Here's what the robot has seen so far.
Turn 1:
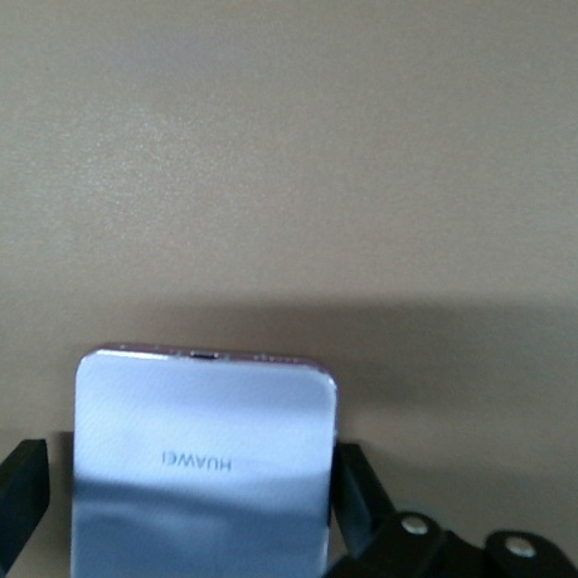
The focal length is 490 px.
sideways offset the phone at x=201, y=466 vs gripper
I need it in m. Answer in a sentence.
The side offset from the fingertips to the phone at x=201, y=466 works out to 0.003 metres to the right.
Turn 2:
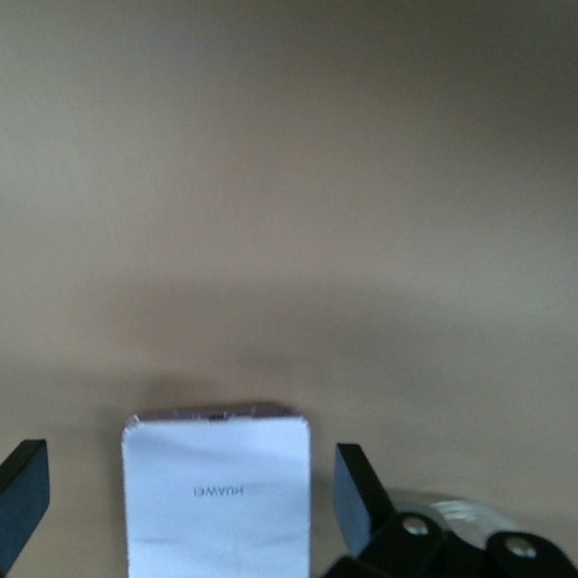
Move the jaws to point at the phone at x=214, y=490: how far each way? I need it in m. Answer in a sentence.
For a straight-on approach to the phone at x=214, y=490, shift the end effector 0.006 metres to the right and 0.028 metres down.
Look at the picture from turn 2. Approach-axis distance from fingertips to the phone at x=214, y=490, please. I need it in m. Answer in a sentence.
Along the tool axis, the phone at x=214, y=490 sits beyond the tool tip by 0.026 metres.
